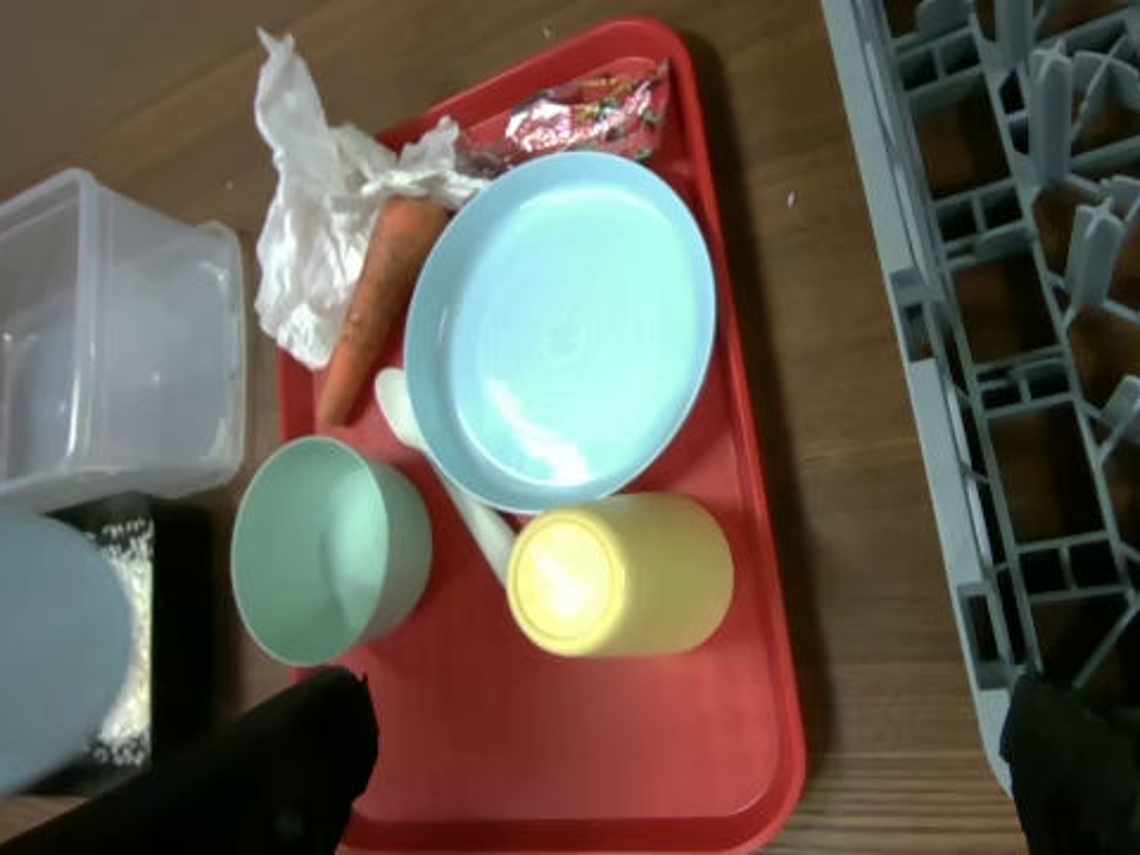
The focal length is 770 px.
From the viewpoint of the camera, is the yellow cup to the right or left of the white tissue? right
Taking the red tray near (552, 756) as the reference point, is the white tissue to the right or to the left in the picture? left
The yellow cup is fixed in place. Closer to the camera or farther from it: which way does the white tissue have to go to reach it? closer
Assess: is the yellow cup too wide for a finger spread of 4.4 cm? (yes/no) yes
Compared to the yellow cup, which way vertically is the red tray near (552, 756) in the image, down or up? down
Going by the photo, to move the red snack wrapper to where the white tissue is, would you go right or left? left
